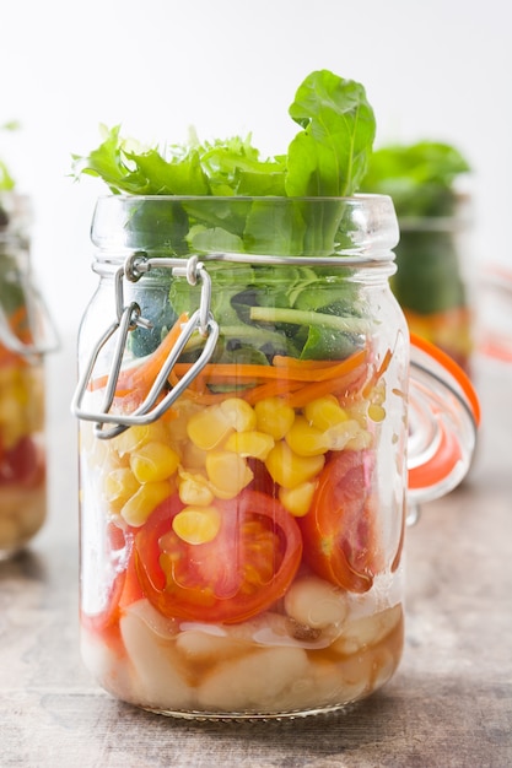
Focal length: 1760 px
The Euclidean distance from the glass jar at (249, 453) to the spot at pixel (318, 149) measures 8 cm.
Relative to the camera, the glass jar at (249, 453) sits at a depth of 44 cm.
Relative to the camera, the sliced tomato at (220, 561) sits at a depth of 45 cm.
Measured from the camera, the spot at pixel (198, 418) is 44 cm away.
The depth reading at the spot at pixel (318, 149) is 45 cm.
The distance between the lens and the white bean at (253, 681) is 45 cm.
